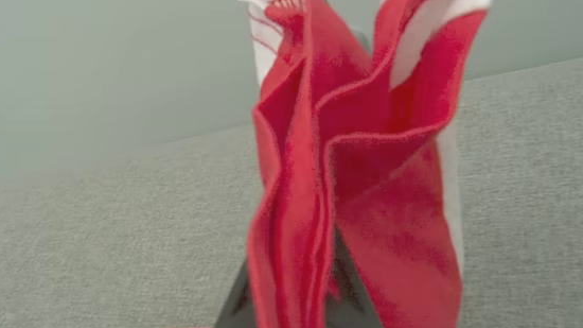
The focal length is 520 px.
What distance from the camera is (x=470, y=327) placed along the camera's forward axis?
0.663 feet

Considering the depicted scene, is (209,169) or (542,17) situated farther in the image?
(542,17)

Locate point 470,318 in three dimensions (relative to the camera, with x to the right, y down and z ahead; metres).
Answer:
(0.070, 0.061, 0.204)

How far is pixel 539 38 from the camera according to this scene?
0.567m

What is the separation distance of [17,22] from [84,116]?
176 mm

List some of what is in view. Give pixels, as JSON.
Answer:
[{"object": "shorts", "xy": [363, 161]}]

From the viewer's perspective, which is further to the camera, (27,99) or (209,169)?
(27,99)

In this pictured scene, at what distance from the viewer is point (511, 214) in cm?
23.0

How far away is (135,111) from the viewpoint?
797mm

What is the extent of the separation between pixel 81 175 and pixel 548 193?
35.3 centimetres

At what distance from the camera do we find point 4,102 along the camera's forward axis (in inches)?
33.28

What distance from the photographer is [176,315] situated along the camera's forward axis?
10.65 inches

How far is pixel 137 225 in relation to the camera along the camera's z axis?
1.117ft

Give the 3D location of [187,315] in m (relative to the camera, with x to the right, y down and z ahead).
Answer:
(-0.054, 0.079, 0.267)

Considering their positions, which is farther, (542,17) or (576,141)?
(542,17)

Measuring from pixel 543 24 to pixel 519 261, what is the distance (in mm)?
422

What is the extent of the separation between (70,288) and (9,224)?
139 millimetres

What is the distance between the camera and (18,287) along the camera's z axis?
0.352 meters
